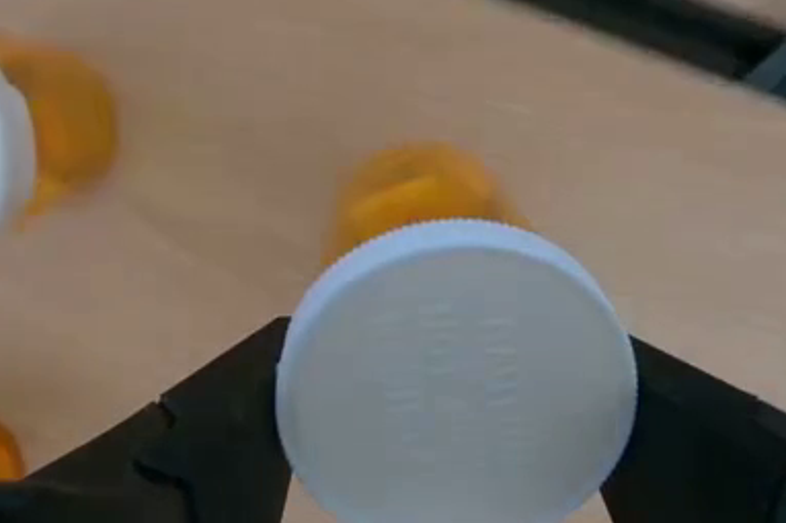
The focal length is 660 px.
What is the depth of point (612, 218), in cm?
17.7
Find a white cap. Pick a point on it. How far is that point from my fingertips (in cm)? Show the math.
Where the fingertips would meet: pixel (446, 341), depth: about 10.9 cm
White cap: pixel (456, 374), depth: about 7.7 cm
Forward = object depth - fingertip depth = 7.7 - 10.9 = -3.2 cm
Right of the fingertips: about -0.2 cm
Down from the fingertips: about -0.2 cm
Distance = sqrt(forward^2 + right^2 + down^2) = sqrt((-3.2)^2 + (-0.2)^2 + (-0.2)^2) = 3.2 cm
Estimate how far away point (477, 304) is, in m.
0.075
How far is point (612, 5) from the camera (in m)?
0.191
